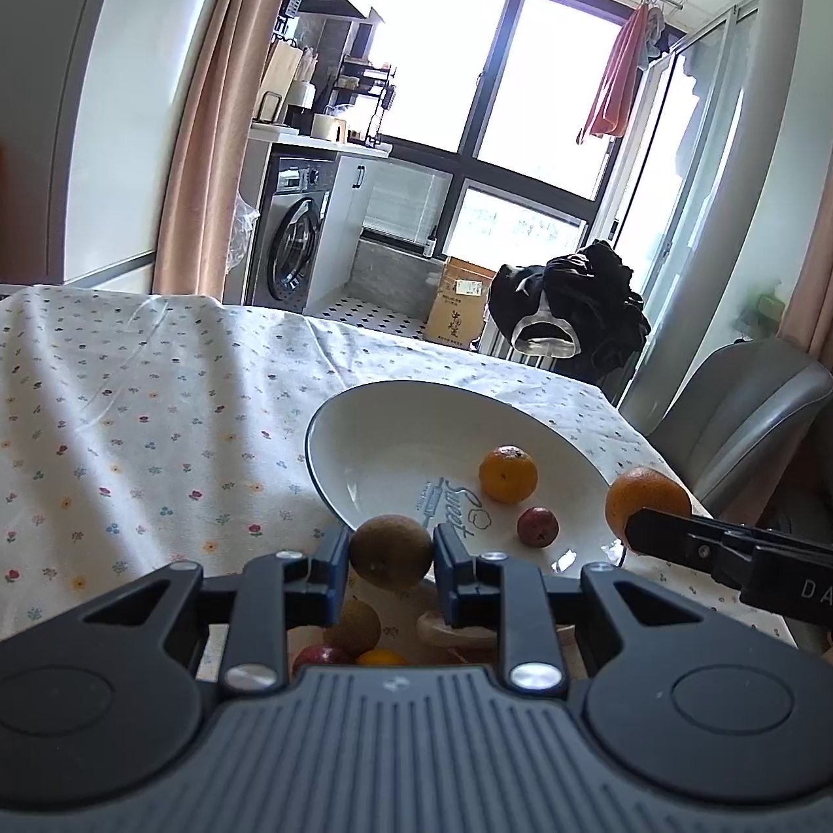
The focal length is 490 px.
If this photo were rotated 90 degrees clockwise, would the brown fruit @ <390, 550> be below or above the dark red fruit @ <538, 527>? Answer: Above.
Seen from in front of a backlit sign showing this photo, does the brown fruit @ <390, 550> appear to the right or left of the dark red fruit @ <538, 527>? Answer: Left.
If the only one of the brown fruit @ <390, 550> and the dark red fruit @ <538, 527> left unmoved is the one nearest the lens, is the brown fruit @ <390, 550> left unmoved? Answer: Yes.
